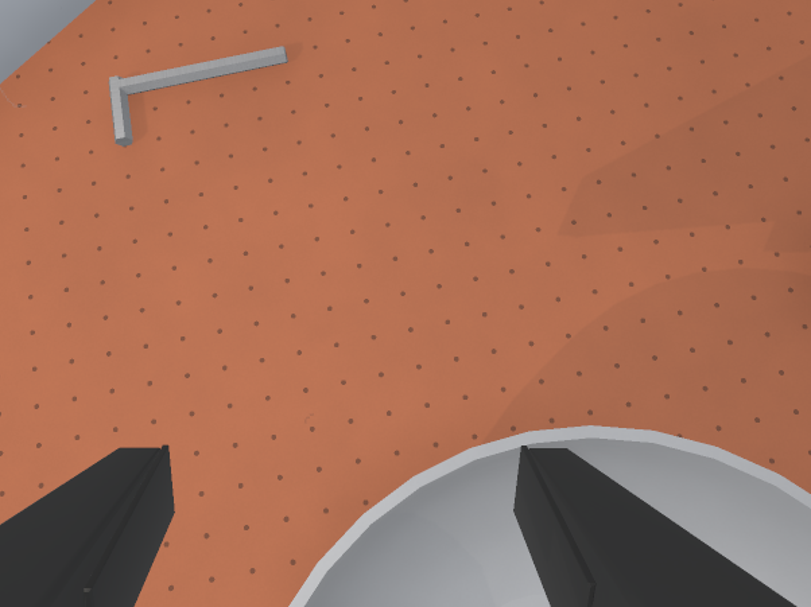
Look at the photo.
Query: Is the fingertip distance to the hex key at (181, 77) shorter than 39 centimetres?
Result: yes
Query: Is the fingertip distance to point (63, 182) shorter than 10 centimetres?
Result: no
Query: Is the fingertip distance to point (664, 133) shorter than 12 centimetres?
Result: no
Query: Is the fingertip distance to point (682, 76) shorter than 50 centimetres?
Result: yes
